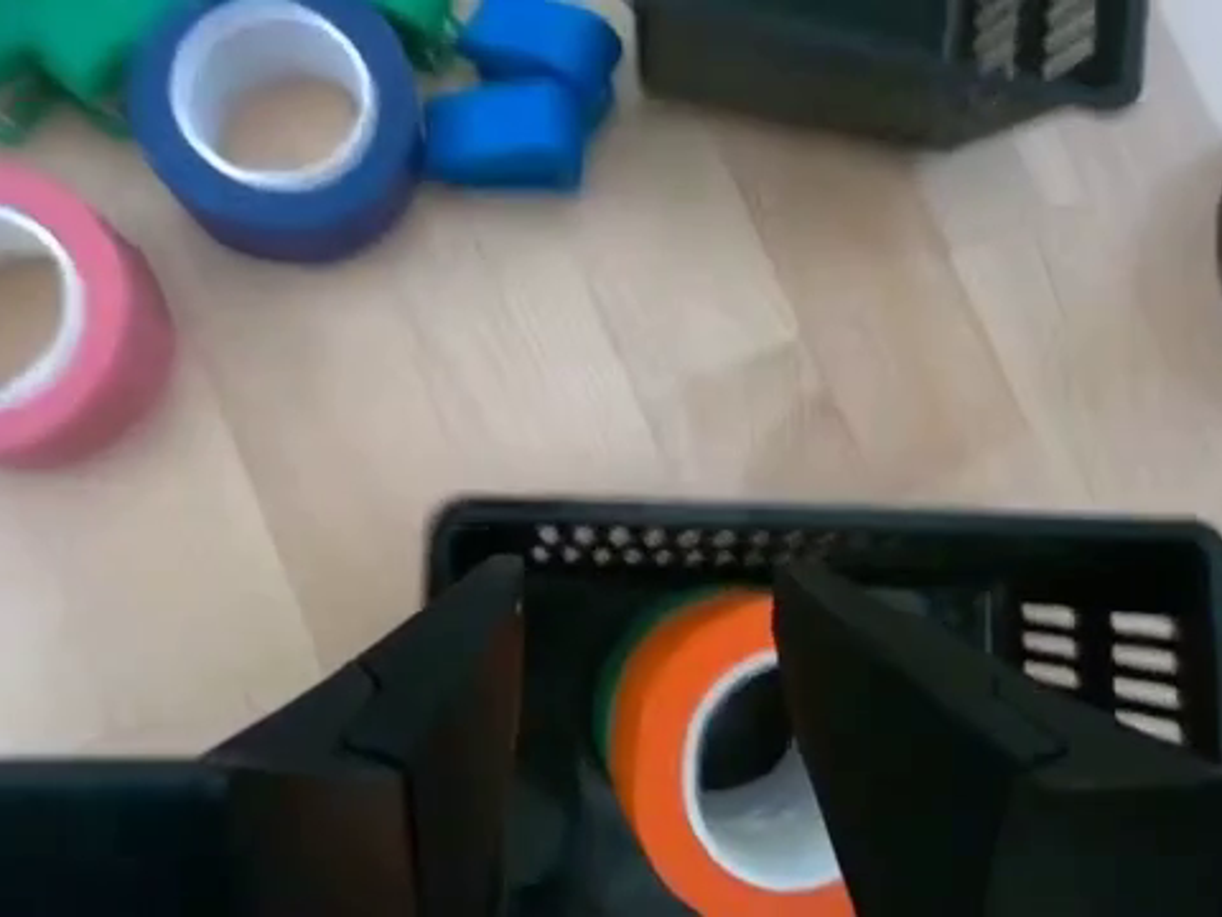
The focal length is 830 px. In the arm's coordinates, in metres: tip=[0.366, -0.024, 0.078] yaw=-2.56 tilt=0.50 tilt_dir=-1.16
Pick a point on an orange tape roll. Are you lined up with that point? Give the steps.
Orange tape roll: at (691, 739)
Going straight down, the gripper lands at: (595, 587)
Offset right in the image ≈ 0.012 m
Offset up in the image ≈ -0.024 m
Image right, in the arm's axes = (cos(yaw), sin(yaw)) = (cos(-2.56), sin(-2.56)) = (-0.836, -0.549)
Image up, in the arm's axes = (-sin(yaw), cos(yaw)) = (0.549, -0.836)
Move = offset right * image right + offset up * image up = 0.012 * (-0.836, -0.549) + (-0.024) * (0.549, -0.836) = (-0.023, 0.013) m
New position = tip + move = (0.366, -0.024) + (-0.023, 0.013) = (0.343, -0.011) m
Length of the move = sqrt((-0.023)^2 + 0.013^2) = 0.026 m
Lined up (within 0.02 m)? 0.026 >= 0.02, so no
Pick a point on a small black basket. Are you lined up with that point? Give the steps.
Small black basket: at (1095, 625)
Going straight down, the gripper lands at: (595, 587)
Offset right in the image ≈ 0.111 m
Offset up in the image ≈ -0.008 m
Image right, in the arm's axes = (cos(yaw), sin(yaw)) = (cos(-2.56), sin(-2.56)) = (-0.836, -0.549)
Image up, in the arm's axes = (-sin(yaw), cos(yaw)) = (0.549, -0.836)
Move = offset right * image right + offset up * image up = 0.111 * (-0.836, -0.549) + (-0.008) * (0.549, -0.836) = (-0.097, -0.054) m
New position = tip + move = (0.366, -0.024) + (-0.097, -0.054) = (0.269, -0.078) m
Length of the move = sqrt((-0.097)^2 + (-0.054)^2) = 0.111 m
Lined up (within 0.02 m)? 0.111 >= 0.02, so no
